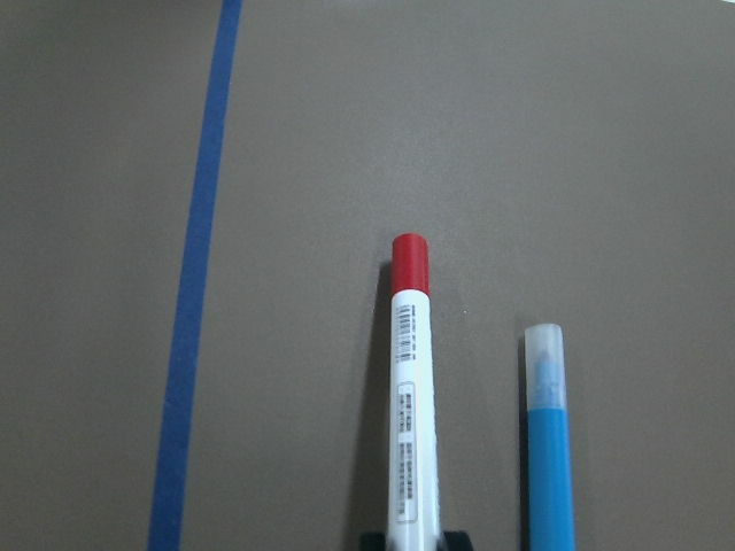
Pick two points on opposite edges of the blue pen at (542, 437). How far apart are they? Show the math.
Actual span ≈ 1.5 cm
Edge pixels: (528, 438), (568, 437)
Span in pixels = √((568 - 528)² + (438 - 437)²) = 40 px
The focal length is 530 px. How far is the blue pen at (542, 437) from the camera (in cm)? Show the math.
Depth = focal length × actual span / span in pixels = 530 × 1.5 / 40 = 19.9 cm
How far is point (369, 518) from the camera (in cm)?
18.6
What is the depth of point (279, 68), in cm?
27.5
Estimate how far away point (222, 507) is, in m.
0.180
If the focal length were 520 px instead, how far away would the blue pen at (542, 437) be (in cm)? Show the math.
Depth = focal length × actual span / span in pixels = 520 × 1.5 / 40 = 19.5 cm
